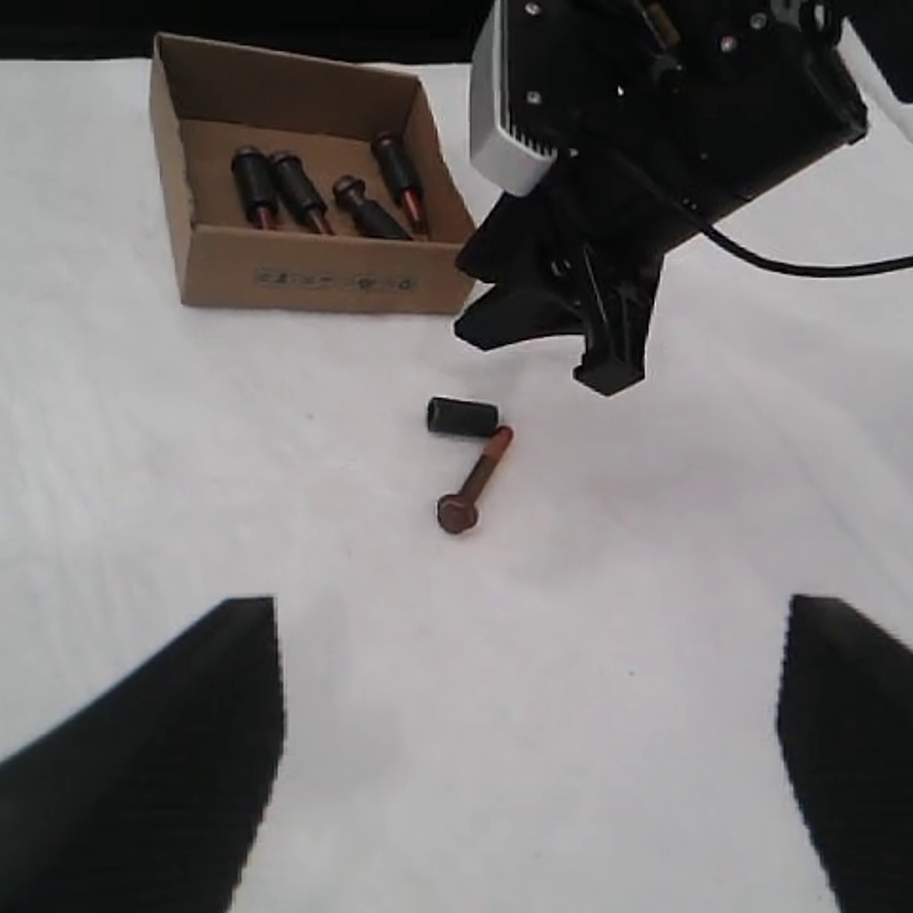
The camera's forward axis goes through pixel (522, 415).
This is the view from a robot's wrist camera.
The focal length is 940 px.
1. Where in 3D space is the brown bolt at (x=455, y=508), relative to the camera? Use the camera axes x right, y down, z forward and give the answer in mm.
(-30, 42, 425)
